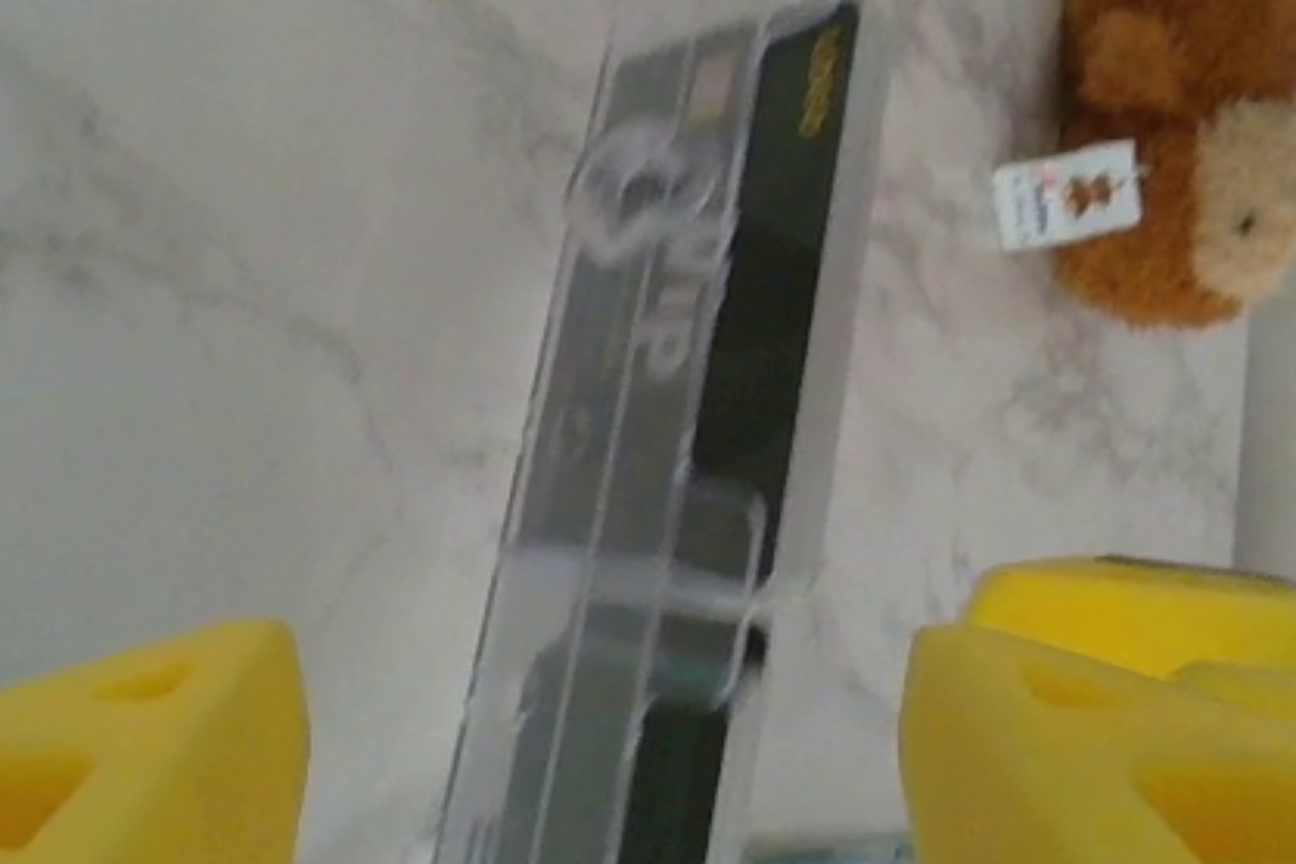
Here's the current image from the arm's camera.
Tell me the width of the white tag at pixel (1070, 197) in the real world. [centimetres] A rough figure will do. 3 cm
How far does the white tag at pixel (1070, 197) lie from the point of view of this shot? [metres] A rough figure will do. 0.46 m
